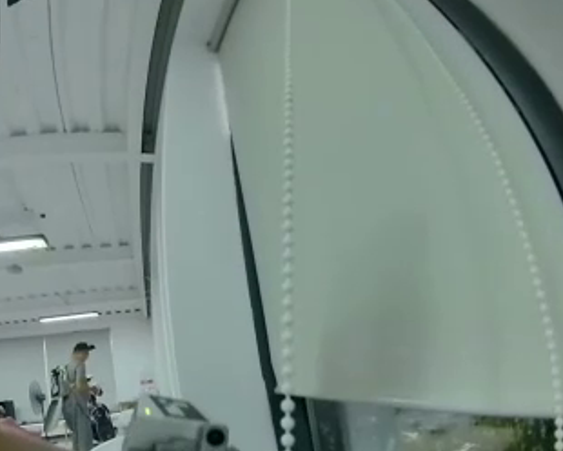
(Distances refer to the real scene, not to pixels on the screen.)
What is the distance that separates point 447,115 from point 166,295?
0.71m

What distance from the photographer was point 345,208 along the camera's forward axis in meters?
0.48

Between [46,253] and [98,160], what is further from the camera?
[46,253]

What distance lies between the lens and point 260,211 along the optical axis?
80.9 cm

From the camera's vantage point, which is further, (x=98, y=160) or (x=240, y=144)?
(x=98, y=160)

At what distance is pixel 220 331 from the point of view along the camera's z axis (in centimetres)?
69.4

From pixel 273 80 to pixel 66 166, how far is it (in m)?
2.11

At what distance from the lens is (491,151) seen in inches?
10.80

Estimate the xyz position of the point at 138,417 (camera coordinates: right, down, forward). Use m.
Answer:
(-0.112, 0.135, 0.158)

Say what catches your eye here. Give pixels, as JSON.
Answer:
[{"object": "bead chain", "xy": [287, 217]}]

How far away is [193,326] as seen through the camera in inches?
26.43

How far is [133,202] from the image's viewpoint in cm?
239.0

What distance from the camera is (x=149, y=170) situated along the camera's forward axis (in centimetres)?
215.8

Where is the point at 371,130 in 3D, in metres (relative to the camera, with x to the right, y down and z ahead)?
(0.138, -0.156, 0.440)

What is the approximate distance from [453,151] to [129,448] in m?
0.44

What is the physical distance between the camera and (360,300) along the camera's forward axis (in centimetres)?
43.8

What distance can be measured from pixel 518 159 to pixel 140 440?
434 millimetres

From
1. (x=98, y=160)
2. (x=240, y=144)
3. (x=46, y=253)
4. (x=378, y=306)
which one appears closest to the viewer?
(x=378, y=306)
